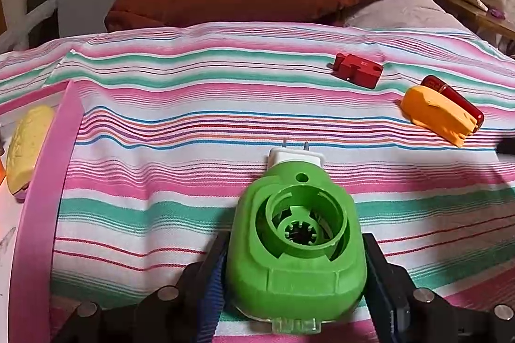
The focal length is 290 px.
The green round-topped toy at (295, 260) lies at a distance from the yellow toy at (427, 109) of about 0.184 m.
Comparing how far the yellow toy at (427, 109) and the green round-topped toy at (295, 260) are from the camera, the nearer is the green round-topped toy.
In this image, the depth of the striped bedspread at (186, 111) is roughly 0.189 m.
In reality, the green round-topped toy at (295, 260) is 0.046 m wide.
